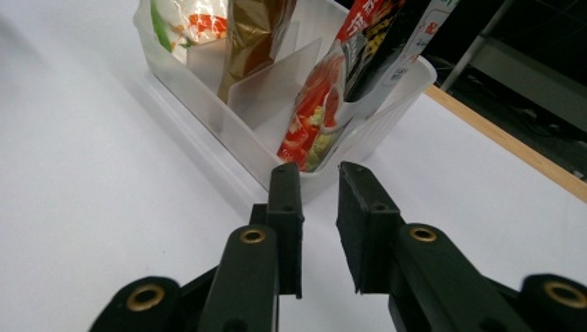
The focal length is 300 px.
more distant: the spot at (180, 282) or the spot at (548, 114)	The spot at (548, 114).
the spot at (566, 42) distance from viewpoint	1.40 meters.
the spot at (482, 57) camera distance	1.43 meters.
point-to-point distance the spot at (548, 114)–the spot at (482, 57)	0.60 meters.
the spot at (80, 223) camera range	0.19 meters.
